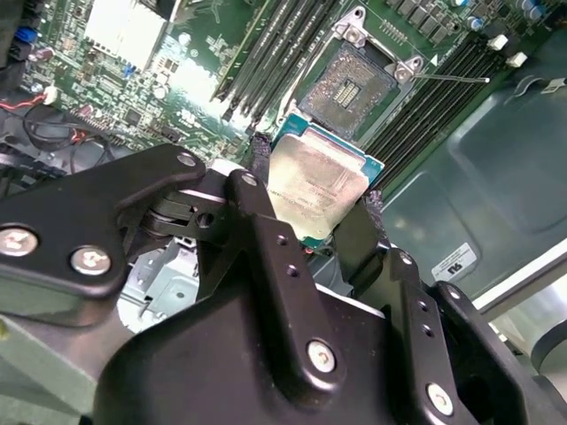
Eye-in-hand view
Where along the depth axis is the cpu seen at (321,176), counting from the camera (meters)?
It's 0.143m away.
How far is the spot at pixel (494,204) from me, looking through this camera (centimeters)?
Approximately 21.6cm.
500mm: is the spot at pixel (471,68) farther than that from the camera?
no
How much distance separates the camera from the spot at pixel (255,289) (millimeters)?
Roughly 77mm from the viewpoint.
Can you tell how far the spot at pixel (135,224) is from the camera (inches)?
3.5in.
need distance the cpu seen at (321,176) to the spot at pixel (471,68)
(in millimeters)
Looks like 190mm.
